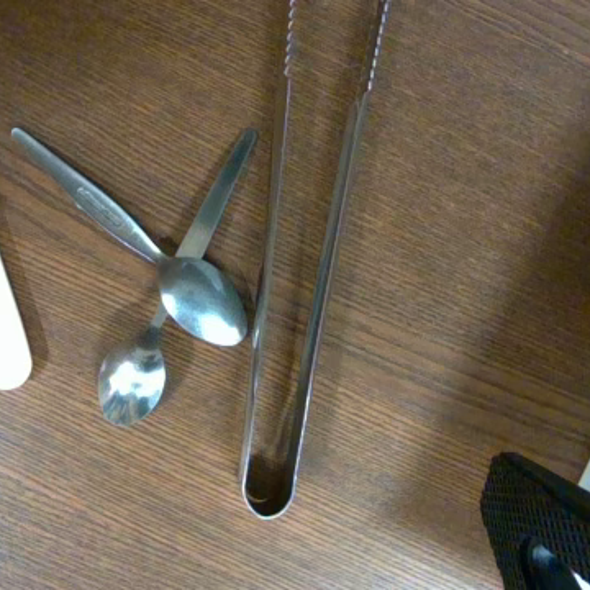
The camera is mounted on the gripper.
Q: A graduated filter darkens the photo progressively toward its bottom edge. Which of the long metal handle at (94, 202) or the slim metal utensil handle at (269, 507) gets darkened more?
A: the slim metal utensil handle
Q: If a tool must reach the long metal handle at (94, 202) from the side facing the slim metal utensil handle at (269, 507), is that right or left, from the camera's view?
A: right
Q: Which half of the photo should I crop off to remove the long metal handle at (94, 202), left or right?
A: left
